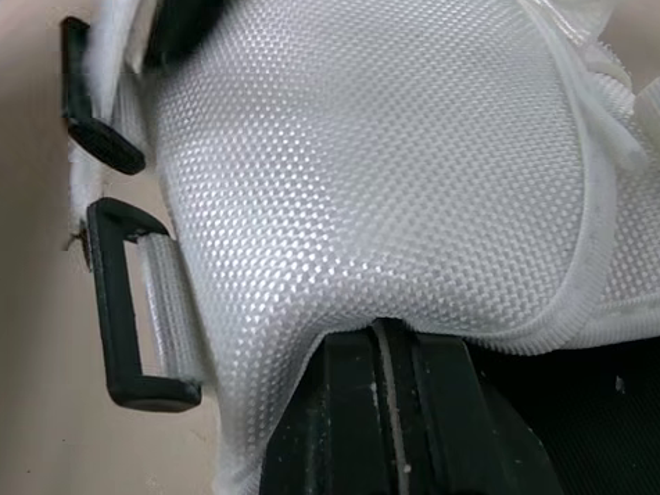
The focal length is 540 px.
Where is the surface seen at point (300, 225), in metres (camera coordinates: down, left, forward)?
(-0.003, 0.004, 0.075)

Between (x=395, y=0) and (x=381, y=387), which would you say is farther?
(x=395, y=0)

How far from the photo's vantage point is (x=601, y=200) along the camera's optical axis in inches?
3.38

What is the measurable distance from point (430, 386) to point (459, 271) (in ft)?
0.057

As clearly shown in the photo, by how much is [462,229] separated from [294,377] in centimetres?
3.2

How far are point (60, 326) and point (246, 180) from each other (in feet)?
0.263

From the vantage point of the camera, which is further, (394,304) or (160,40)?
(160,40)

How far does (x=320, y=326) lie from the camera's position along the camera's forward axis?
0.071 m

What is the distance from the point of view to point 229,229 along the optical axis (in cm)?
8.0

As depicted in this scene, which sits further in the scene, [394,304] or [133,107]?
[133,107]

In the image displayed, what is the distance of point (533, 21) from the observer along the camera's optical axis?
108 millimetres

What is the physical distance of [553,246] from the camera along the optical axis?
0.258 ft

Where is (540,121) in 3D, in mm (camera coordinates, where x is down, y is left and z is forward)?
(-21, -36, 93)

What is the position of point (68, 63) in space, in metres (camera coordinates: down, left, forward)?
(-0.032, 0.045, 0.095)

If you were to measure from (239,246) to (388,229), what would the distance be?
0.071 feet

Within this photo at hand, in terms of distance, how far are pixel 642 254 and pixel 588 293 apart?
0.018 m

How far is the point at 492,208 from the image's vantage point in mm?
79

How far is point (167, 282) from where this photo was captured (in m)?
0.089

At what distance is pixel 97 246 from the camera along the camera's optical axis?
8.1cm

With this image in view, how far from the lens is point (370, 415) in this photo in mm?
59

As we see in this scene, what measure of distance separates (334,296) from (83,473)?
73 mm
